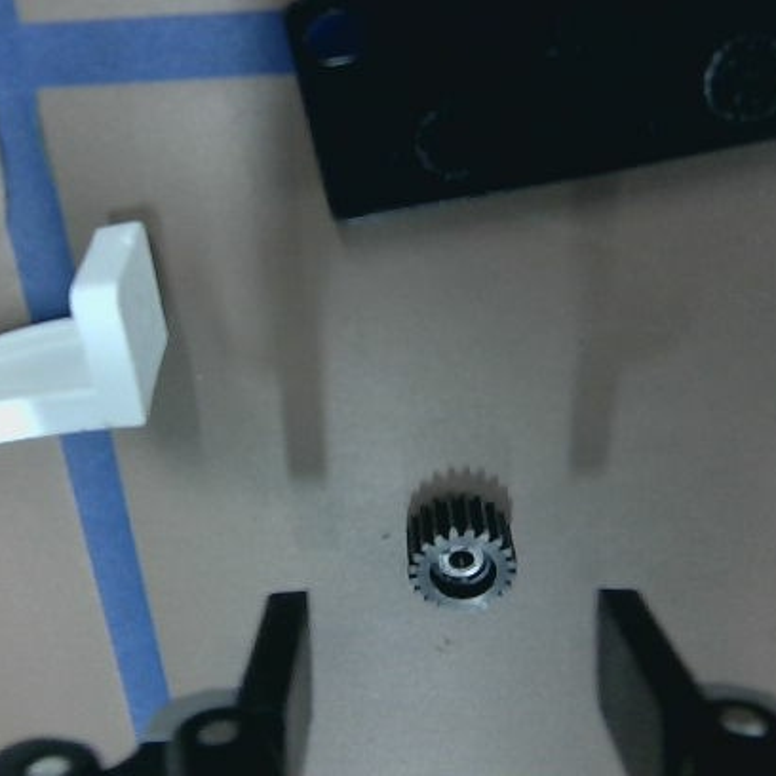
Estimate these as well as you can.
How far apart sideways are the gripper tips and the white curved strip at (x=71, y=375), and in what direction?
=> Left 6.3 cm
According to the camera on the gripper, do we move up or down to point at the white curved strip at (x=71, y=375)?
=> Up
